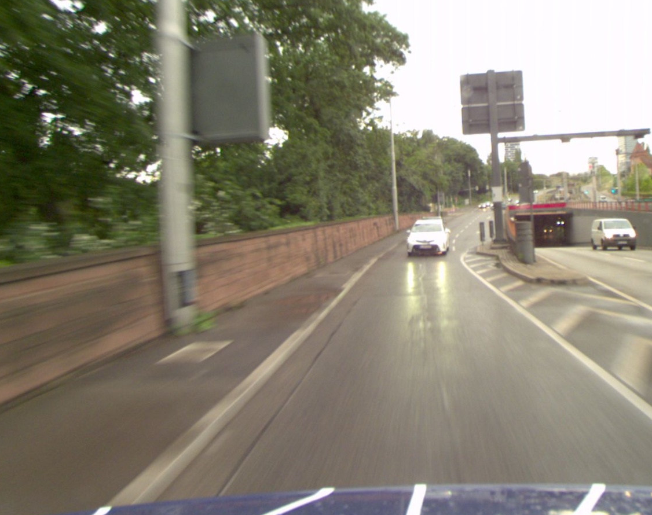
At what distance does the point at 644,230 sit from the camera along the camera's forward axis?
3257 centimetres

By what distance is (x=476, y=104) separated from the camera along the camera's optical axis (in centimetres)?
2446

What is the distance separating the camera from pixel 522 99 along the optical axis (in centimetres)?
2370

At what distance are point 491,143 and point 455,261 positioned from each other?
23.8ft

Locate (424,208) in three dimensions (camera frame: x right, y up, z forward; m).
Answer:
(13.45, 6.53, 69.12)

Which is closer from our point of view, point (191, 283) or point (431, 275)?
point (191, 283)

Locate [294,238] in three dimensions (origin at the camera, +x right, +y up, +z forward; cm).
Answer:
(-73, 53, 1468)

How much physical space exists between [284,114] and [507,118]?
11617mm

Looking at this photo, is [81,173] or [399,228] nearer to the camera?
[81,173]

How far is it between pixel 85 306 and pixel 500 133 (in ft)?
72.6

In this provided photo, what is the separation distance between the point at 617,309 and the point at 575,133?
1700cm

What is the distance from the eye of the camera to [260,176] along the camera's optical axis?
67.7 ft

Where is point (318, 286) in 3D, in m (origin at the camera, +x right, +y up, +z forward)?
(-0.08, -0.70, 13.34)

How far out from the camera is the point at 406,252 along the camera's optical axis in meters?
25.6

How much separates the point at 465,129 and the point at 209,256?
741 inches

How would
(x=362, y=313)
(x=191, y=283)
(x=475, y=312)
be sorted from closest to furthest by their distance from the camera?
(x=191, y=283) < (x=475, y=312) < (x=362, y=313)

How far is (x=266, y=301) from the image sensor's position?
37.5 ft

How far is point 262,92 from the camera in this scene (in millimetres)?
7495

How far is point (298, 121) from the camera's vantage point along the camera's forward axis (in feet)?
93.4

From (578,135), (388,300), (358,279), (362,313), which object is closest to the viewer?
(362,313)

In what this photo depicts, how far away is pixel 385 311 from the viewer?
997 cm

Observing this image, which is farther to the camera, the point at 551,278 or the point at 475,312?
the point at 551,278

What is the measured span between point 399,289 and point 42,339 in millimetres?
8782
